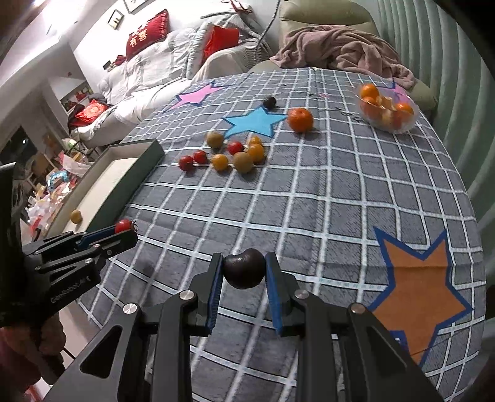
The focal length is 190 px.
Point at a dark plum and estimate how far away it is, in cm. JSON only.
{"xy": [244, 268], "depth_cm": 10.6}
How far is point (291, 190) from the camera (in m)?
0.196
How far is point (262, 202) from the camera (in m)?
0.197
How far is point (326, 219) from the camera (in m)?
0.166
